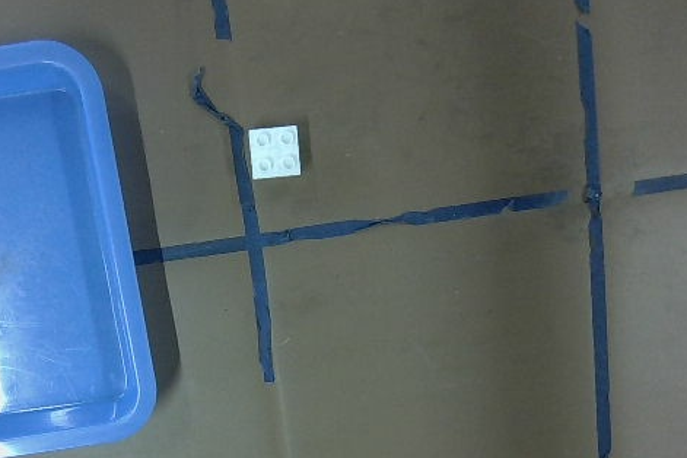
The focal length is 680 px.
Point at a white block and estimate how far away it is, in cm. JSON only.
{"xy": [273, 146], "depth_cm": 44.0}
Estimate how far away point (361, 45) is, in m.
0.45
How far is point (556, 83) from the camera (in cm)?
45.5
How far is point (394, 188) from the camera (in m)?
0.47
